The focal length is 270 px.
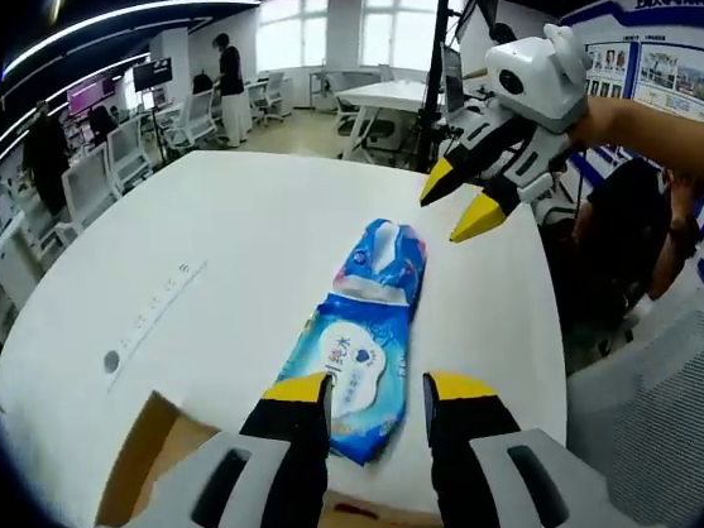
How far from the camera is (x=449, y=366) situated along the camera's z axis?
27.4 centimetres

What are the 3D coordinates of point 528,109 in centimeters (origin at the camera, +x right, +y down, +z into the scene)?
(13.3, -12.0, 14.6)

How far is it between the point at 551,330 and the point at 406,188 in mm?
414

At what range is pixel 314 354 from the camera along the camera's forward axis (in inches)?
10.17

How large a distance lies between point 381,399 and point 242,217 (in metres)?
0.422

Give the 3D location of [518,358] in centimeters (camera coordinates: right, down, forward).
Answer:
(20.4, 12.0, 27.1)

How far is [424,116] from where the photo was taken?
768mm

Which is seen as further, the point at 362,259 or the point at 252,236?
the point at 252,236

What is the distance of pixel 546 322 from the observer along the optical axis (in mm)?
301

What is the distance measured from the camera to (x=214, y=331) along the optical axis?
0.311 m

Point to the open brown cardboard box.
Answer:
[154, 442]

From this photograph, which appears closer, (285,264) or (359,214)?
(285,264)

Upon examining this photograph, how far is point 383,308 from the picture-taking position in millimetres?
294

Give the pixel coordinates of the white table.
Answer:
[219, 260]

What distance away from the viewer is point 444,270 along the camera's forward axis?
384 millimetres

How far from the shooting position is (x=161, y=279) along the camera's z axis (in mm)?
375

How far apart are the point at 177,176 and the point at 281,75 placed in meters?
4.075

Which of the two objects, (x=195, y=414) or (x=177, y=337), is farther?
(x=177, y=337)

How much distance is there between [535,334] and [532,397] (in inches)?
3.75
